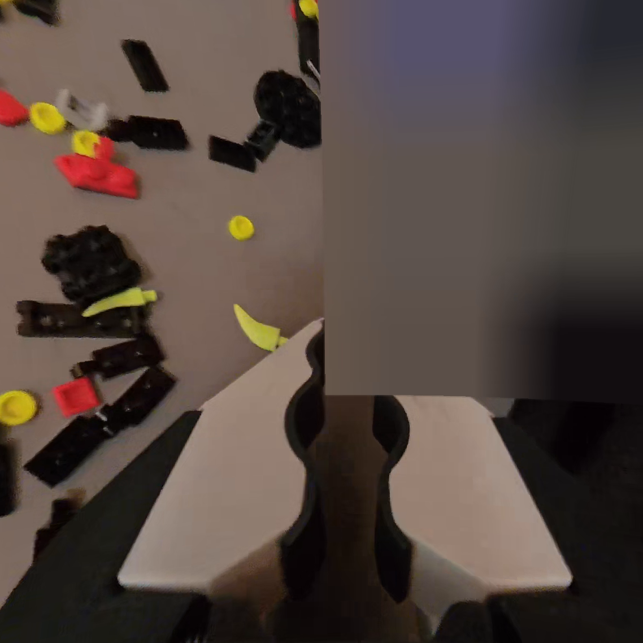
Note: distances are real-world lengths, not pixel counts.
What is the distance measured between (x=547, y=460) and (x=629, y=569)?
22 millimetres

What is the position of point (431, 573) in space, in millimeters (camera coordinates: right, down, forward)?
(17, 38, 63)

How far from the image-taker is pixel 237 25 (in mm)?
197

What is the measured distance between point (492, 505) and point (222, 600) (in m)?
0.044

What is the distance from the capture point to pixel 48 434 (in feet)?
0.370

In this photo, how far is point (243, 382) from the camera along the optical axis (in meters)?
0.105

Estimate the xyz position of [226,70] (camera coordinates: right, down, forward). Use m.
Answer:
(-0.034, -0.092, 0.186)

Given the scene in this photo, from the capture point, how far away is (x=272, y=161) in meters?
0.182

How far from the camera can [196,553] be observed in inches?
2.59

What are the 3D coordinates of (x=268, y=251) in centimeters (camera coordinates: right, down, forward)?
(-1.7, -2.3, 16.7)

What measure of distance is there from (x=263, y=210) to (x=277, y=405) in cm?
9.5

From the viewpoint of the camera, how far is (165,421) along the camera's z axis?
0.128 m

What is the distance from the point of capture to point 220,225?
0.525 ft

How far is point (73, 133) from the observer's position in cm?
14.5

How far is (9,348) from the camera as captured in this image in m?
0.116

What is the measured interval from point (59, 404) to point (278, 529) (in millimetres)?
75
